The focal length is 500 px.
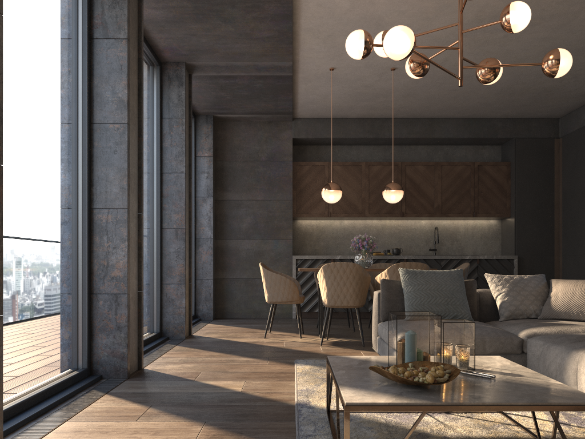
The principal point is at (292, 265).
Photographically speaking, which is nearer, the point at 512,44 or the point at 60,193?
the point at 60,193

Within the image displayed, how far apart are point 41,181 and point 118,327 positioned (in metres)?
1.14

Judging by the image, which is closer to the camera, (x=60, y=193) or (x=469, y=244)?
(x=60, y=193)

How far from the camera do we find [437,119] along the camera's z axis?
7710 mm

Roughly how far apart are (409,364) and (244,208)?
5.81 metres

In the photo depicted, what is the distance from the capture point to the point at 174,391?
3.20m

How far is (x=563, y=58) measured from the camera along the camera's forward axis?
336 cm

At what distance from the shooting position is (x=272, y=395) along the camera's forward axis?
311cm

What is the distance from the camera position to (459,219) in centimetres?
816

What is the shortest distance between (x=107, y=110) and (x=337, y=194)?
9.20ft

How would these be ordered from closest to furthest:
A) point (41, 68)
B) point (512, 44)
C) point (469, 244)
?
point (41, 68), point (512, 44), point (469, 244)

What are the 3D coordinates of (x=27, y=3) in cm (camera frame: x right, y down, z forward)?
(-146, -144, 278)

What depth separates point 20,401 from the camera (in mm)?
2643

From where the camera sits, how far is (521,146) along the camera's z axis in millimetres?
7691

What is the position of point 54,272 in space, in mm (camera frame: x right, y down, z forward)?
(-1460, 44, 3097)

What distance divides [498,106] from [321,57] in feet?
10.2

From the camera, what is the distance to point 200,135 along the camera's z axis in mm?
7380

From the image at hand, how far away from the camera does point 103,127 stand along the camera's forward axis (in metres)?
3.56

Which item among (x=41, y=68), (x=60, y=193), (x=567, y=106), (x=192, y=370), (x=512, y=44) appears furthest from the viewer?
(x=567, y=106)

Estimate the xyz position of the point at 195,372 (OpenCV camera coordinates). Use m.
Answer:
(-0.73, 0.80, 3.79)

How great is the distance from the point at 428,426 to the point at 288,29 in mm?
3807

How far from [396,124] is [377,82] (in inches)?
63.5

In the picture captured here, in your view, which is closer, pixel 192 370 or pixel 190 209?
pixel 192 370
